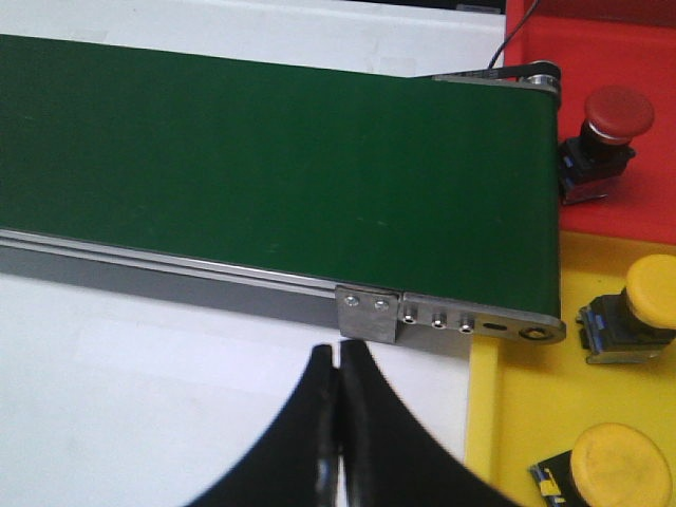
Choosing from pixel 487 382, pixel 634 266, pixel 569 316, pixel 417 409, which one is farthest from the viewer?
pixel 569 316

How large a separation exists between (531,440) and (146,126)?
0.29m

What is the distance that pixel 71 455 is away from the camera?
0.30 metres

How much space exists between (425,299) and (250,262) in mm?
92

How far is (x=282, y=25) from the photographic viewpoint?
47.6 centimetres

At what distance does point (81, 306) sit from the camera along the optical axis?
1.134ft

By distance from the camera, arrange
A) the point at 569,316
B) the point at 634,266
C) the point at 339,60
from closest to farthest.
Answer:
1. the point at 634,266
2. the point at 569,316
3. the point at 339,60

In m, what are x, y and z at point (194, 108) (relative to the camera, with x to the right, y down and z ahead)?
(-0.088, -0.084, 0.330)

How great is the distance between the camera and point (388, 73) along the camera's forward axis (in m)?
0.44

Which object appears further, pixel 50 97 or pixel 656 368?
pixel 50 97

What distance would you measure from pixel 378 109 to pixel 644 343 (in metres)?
0.20

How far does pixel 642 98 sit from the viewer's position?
306 millimetres

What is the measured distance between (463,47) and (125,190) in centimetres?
30.7

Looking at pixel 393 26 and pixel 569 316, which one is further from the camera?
pixel 393 26

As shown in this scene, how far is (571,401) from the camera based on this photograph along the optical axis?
298 mm

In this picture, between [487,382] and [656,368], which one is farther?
[656,368]

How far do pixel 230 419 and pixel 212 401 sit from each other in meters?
0.02

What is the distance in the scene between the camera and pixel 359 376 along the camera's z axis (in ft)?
0.31

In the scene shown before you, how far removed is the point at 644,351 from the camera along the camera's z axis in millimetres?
284

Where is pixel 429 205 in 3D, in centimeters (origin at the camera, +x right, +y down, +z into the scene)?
(5.2, -2.0, 28.6)

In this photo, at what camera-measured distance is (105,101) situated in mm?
336

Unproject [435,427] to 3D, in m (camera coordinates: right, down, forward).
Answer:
(0.057, 0.105, 0.297)

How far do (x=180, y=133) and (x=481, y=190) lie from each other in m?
0.18
